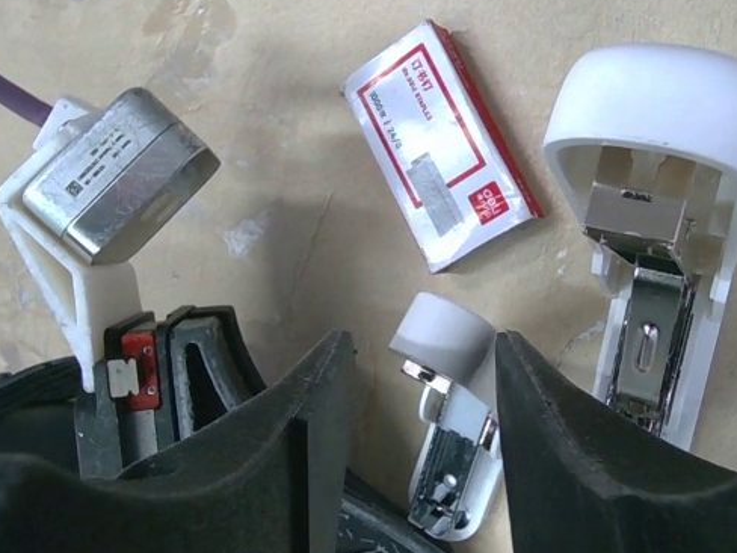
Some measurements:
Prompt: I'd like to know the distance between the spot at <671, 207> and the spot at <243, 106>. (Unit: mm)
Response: 199 mm

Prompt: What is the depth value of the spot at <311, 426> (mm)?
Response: 95 mm

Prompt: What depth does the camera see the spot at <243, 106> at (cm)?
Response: 25.5 cm

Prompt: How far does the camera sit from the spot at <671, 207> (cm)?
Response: 8.4 cm

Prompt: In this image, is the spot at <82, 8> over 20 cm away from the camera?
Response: yep

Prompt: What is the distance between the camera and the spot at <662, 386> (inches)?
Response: 6.0 in

